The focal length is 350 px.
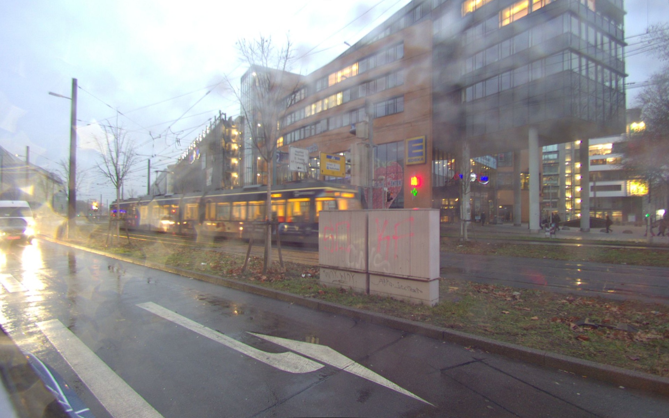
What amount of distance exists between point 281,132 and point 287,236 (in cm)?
1039

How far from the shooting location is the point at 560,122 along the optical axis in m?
31.4

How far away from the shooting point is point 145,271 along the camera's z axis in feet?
29.6

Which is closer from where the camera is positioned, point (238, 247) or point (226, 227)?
point (238, 247)

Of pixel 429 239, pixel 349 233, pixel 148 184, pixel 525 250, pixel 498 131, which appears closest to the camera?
pixel 429 239

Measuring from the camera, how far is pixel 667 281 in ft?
27.5

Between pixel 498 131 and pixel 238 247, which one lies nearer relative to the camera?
pixel 238 247

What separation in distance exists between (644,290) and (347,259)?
651cm

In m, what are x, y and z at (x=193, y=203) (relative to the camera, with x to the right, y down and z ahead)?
(-10.02, -0.28, 25.59)

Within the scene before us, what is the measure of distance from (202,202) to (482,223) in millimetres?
34486

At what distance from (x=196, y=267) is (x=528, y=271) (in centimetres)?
920

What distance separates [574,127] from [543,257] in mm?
26297

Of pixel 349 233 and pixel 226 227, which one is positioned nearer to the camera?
pixel 349 233

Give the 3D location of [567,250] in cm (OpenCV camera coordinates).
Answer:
(1077, 188, 1570)

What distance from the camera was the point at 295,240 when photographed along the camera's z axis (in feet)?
58.5

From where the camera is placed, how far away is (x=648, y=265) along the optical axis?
38.1 feet

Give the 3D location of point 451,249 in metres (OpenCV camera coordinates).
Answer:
(1.82, 0.60, 5.18)

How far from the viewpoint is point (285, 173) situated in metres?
65.8

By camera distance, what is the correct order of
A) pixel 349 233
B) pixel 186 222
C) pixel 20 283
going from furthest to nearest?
pixel 186 222 > pixel 20 283 > pixel 349 233

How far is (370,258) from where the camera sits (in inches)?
233

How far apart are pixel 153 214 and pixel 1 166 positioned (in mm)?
53666

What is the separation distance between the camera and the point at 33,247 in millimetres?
16920

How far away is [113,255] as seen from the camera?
1211 cm
